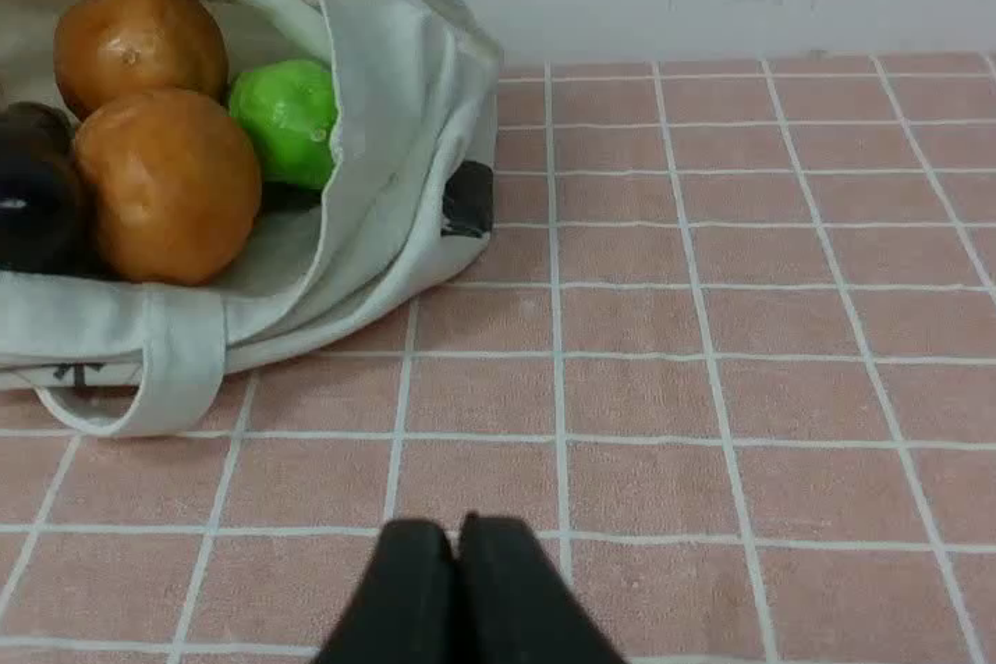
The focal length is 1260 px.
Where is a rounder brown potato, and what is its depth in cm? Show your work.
Location: (160, 148)
Edge pixels: (97, 207), (258, 164)
Apparent size = √((258 - 97)² + (207 - 164)²) = 167 px
Actual size ≈ 5.4 cm
Distance from the camera = focal length · actual size / apparent size = 1260 · 5.4 / 167 = 40.7 cm
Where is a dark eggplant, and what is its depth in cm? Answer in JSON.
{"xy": [6, 187], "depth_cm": 35.4}
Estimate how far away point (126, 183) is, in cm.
37.2
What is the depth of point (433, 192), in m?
0.386
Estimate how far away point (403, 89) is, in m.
0.383
